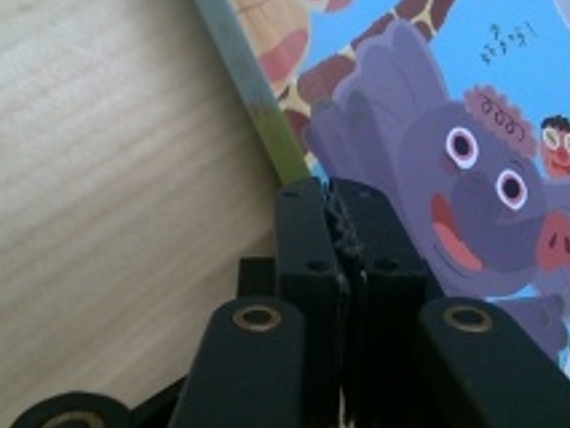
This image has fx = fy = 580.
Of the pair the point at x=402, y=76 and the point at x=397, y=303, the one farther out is the point at x=402, y=76.
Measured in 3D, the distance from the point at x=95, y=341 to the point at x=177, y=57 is 0.059 m.
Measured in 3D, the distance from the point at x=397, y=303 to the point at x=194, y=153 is 0.058 m.
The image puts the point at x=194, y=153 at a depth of 0.119 m.
